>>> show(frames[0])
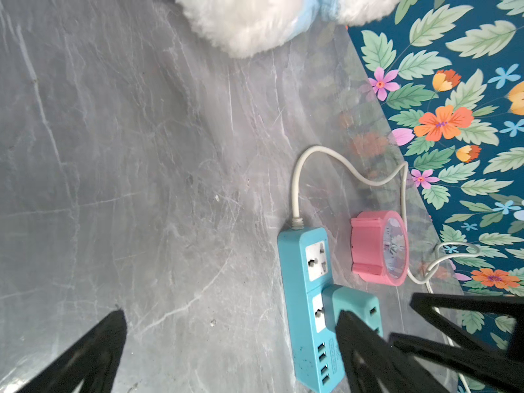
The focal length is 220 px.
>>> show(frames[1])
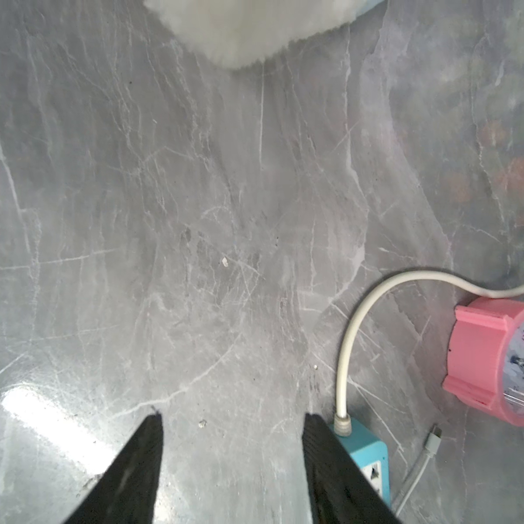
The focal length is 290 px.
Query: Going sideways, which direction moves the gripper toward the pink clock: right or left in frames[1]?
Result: right
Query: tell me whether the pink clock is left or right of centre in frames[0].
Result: right
